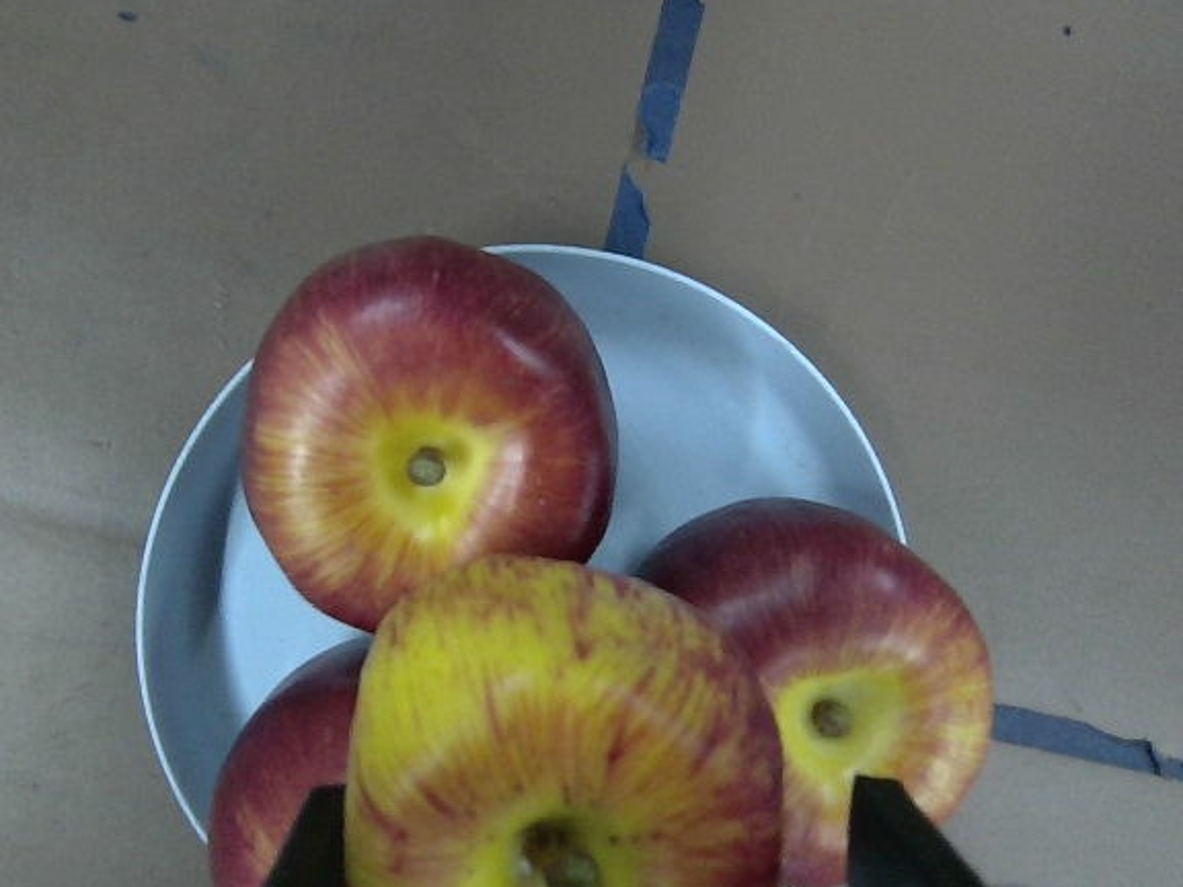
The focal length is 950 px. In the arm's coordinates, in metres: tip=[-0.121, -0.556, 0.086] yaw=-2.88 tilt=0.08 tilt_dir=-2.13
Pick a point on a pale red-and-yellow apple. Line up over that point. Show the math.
Pale red-and-yellow apple: at (563, 795)
Where the gripper would land: (601, 818)
Error right in the image ≈ -0.010 m
Error up in the image ≈ 0.020 m
Image right, in the arm's axes = (cos(yaw), sin(yaw)) = (cos(-2.88), sin(-2.88)) = (-0.966, -0.259)
Image up, in the arm's axes = (-sin(yaw), cos(yaw)) = (0.259, -0.966)
Move = error right × image right + error up × image up = -0.010 × (-0.966, -0.259) + 0.020 × (0.259, -0.966) = (0.015, -0.017) m
Goal = tip + move = (-0.121, -0.556) + (0.015, -0.017) = (-0.106, -0.573) m
Length of the move = √(0.015² + (-0.017)²) = 0.023 m
Lined up already (within 0.02 m)? 0.023 ≥ 0.02, so no
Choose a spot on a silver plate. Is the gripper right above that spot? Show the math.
Silver plate: at (728, 419)
Where the gripper would land: (601, 818)
Error right in the image ≈ 0.042 m
Error up in the image ≈ 0.067 m
Image right, in the arm's axes = (cos(yaw), sin(yaw)) = (cos(-2.88), sin(-2.88)) = (-0.966, -0.259)
Image up, in the arm's axes = (-sin(yaw), cos(yaw)) = (0.259, -0.966)
Move = error right × image right + error up × image up = 0.042 × (-0.966, -0.259) + 0.067 × (0.259, -0.966) = (-0.023, -0.076) m
Goal = tip + move = (-0.121, -0.556) + (-0.023, -0.076) = (-0.144, -0.632) m
Length of the move = √((-0.023)² + (-0.076)²) = 0.079 m
Lined up (within 0.02 m)? 0.079 ≥ 0.02, so no
